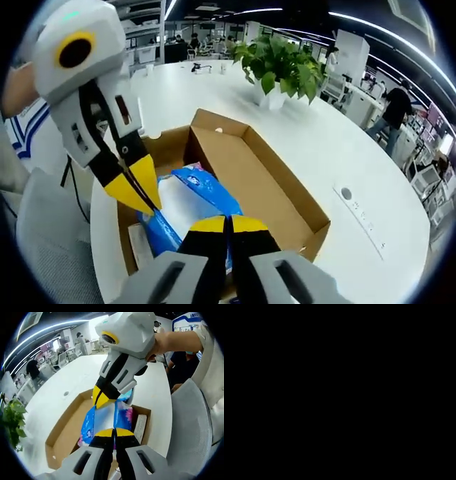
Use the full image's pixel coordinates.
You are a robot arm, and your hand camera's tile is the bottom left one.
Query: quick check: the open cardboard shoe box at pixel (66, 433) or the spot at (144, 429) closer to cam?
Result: the spot at (144, 429)
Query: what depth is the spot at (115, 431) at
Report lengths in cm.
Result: 10.3 cm
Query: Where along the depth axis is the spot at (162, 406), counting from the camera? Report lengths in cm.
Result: 29.2 cm
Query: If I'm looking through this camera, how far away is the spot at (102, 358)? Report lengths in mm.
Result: 753 mm
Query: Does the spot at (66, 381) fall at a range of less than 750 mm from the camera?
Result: yes
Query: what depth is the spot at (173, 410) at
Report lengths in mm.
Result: 292 mm
